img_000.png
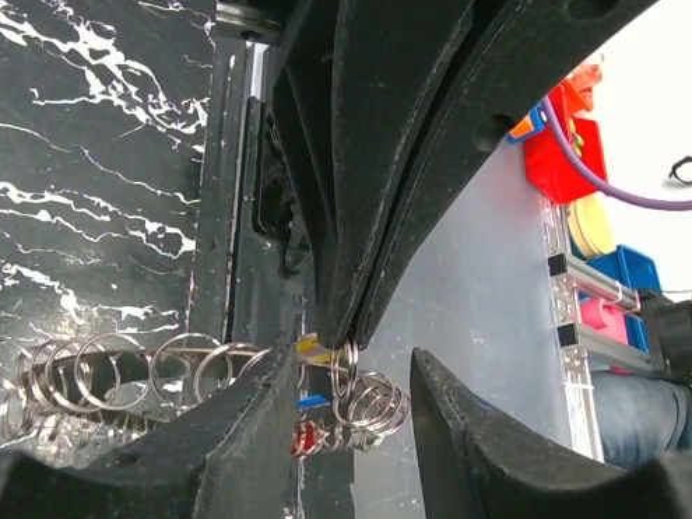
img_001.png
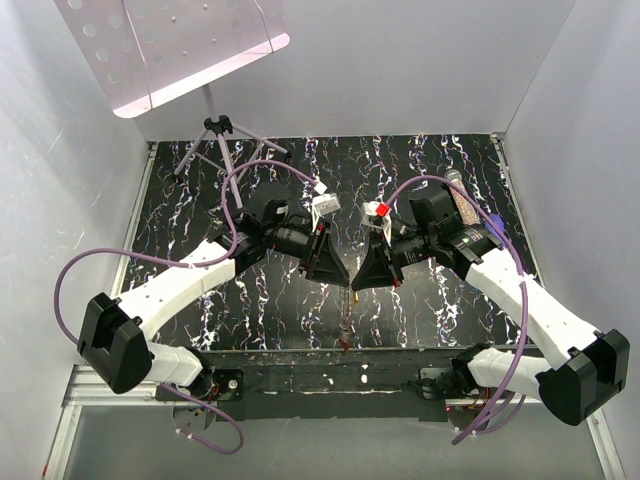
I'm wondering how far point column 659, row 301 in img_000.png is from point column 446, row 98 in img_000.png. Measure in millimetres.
1006 millimetres

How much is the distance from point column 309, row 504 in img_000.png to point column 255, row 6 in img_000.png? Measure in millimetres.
357 millimetres

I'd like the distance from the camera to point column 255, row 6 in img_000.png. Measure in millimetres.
150 millimetres

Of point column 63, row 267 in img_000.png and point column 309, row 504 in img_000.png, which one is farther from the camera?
point column 309, row 504 in img_000.png

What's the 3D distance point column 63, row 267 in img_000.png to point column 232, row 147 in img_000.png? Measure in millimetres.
179 millimetres

